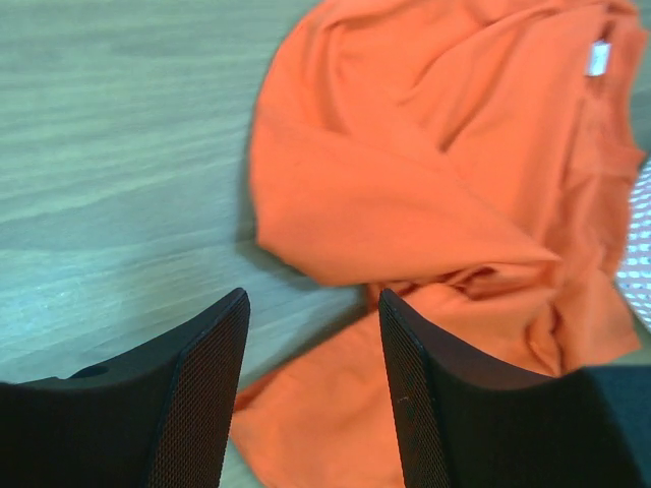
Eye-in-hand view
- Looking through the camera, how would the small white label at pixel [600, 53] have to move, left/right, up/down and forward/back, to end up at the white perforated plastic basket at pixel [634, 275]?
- Right by 2 centimetres / down by 20 centimetres / back by 1 centimetre
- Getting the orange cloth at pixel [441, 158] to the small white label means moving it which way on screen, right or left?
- Right
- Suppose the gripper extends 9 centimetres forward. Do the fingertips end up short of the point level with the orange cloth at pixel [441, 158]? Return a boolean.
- True
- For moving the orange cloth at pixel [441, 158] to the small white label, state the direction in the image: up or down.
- Up
